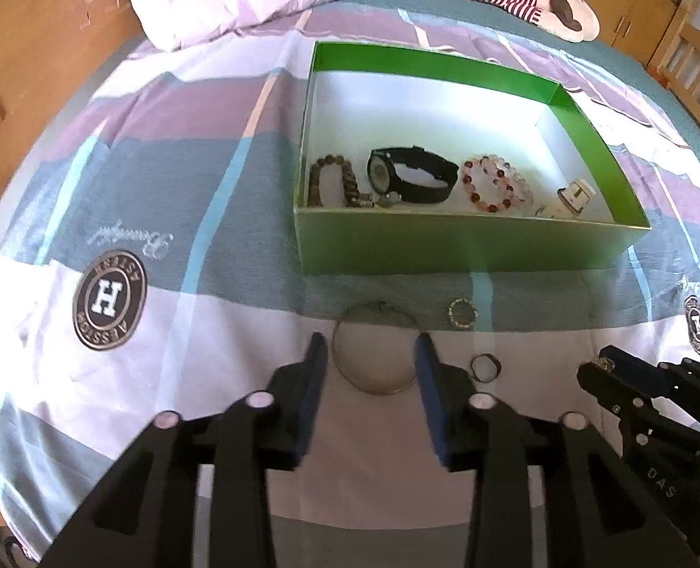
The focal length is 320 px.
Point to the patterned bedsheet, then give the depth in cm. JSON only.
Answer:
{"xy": [110, 190], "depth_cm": 22.6}

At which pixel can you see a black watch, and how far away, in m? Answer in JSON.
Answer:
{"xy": [413, 174], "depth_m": 0.249}

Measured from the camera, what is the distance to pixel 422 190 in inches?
8.75

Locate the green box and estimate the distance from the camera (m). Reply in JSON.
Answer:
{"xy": [462, 242], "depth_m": 0.175}

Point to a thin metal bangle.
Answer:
[374,352]

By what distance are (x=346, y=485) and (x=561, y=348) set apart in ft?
0.579

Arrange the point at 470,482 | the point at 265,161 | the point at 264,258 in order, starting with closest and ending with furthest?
1. the point at 470,482
2. the point at 264,258
3. the point at 265,161

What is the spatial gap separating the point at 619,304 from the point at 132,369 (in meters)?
0.394

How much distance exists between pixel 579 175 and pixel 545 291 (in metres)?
0.145

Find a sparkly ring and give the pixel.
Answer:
[462,313]

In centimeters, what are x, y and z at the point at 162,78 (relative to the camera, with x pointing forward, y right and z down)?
(28.3, -24.1, -24.8)

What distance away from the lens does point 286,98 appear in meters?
0.285

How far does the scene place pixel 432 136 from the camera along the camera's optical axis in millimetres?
274

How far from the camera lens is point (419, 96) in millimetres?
277

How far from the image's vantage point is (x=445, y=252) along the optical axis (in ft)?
0.610

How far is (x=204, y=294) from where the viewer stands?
0.197 m

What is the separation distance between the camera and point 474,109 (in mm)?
287

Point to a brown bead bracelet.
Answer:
[330,180]

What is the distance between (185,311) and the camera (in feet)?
0.627

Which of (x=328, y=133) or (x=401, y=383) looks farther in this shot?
(x=328, y=133)

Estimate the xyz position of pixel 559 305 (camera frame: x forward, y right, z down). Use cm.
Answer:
(20.9, 16.3, 1.9)

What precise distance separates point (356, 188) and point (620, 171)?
0.774 feet
